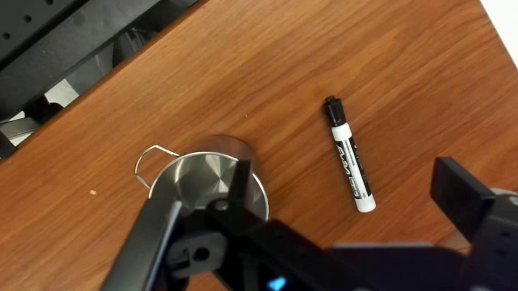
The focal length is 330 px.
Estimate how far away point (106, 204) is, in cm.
33.2
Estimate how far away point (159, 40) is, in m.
0.302
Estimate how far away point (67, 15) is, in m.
0.307
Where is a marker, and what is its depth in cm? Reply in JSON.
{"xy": [333, 105], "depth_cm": 31.3}
